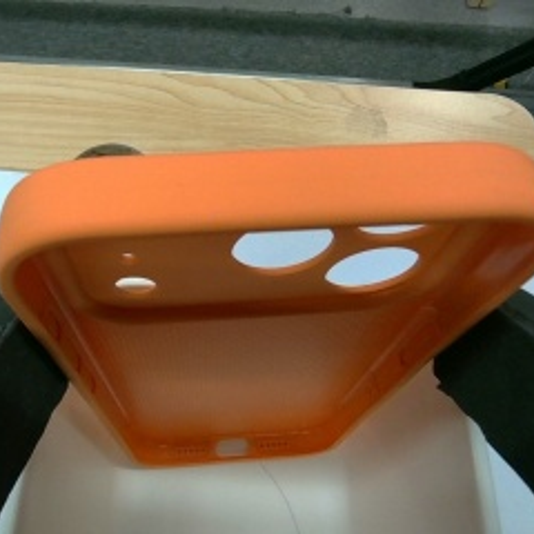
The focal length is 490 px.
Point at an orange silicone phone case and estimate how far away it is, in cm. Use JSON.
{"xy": [230, 354], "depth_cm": 9.6}
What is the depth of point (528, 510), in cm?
17.9
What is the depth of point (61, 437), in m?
0.19
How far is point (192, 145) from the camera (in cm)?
27.7
